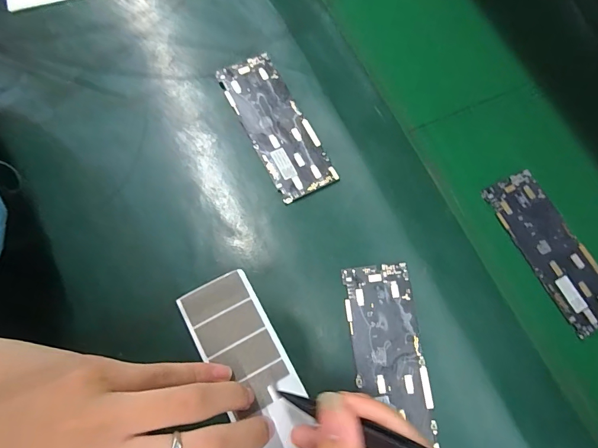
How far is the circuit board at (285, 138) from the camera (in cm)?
28.3
